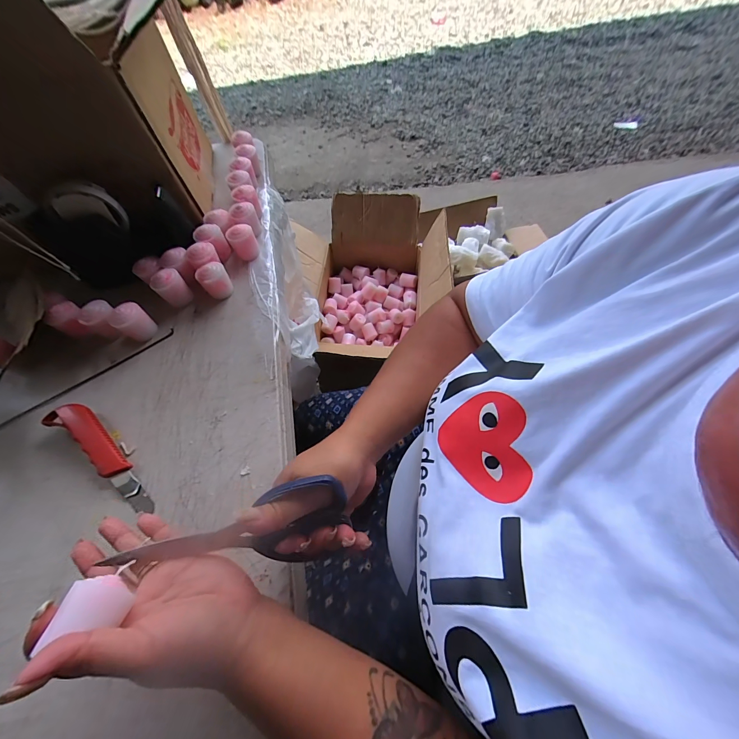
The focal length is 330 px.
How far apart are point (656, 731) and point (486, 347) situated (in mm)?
200

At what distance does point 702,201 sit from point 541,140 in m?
2.24

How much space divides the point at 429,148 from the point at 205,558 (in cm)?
229.9

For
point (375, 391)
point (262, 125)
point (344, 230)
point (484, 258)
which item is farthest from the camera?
point (262, 125)

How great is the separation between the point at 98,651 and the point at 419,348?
307mm

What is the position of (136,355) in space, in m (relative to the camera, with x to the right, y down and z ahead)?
(-0.305, -0.019, 0.427)

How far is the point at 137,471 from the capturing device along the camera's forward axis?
34.4cm

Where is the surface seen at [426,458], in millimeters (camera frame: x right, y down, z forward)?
(47, 73, 266)

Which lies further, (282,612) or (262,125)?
(262,125)

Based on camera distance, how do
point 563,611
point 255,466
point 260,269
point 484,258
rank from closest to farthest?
point 563,611 → point 255,466 → point 260,269 → point 484,258

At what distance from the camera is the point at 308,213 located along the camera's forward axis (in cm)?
170.7

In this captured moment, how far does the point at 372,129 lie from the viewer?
81.85 inches

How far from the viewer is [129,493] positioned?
1.093 ft

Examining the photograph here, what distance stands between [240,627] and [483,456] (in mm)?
199

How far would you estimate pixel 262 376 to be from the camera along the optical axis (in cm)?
39.7

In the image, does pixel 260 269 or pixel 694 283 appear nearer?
pixel 694 283

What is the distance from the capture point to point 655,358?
16.0 centimetres

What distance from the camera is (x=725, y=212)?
164 mm

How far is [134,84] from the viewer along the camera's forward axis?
36.5 cm

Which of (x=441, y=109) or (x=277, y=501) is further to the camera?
(x=441, y=109)

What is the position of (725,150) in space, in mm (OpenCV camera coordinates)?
(1935, -1191, 1775)

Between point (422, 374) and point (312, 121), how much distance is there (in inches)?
98.53

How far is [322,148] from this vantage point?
6.711 ft
